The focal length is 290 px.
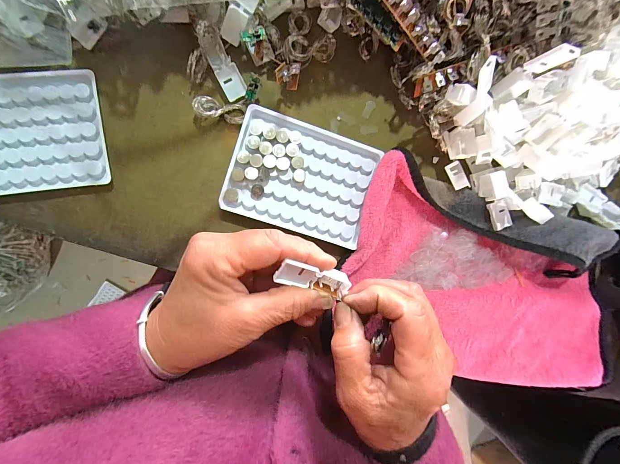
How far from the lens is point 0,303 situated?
0.775 m

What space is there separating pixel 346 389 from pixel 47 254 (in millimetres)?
993

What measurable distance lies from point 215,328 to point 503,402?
82.1 centimetres

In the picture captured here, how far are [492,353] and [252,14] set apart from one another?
386 mm

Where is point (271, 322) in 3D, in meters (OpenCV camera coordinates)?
(-0.025, 0.059, 0.187)

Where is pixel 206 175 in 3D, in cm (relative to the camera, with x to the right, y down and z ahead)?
(-9.2, -5.0, 25.6)

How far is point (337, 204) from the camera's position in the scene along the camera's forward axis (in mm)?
267

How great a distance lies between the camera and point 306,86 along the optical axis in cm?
27.2

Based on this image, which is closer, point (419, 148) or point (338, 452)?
point (338, 452)

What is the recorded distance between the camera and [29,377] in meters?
0.164

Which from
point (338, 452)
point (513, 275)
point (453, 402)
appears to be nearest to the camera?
point (338, 452)

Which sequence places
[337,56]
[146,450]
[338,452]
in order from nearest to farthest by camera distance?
[146,450] → [338,452] → [337,56]

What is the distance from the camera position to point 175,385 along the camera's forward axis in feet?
0.628

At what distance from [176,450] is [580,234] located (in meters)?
0.364

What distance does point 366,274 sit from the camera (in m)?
0.275

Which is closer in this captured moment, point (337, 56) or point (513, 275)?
point (337, 56)

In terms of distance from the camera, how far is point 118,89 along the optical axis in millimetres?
246

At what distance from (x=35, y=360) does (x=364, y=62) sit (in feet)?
1.112

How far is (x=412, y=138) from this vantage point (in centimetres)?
28.9

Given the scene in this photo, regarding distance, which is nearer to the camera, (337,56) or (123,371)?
(123,371)

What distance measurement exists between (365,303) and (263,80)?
0.701 ft

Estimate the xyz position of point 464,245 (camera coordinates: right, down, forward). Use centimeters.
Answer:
(14.9, 1.3, 28.8)

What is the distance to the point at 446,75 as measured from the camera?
0.256 m
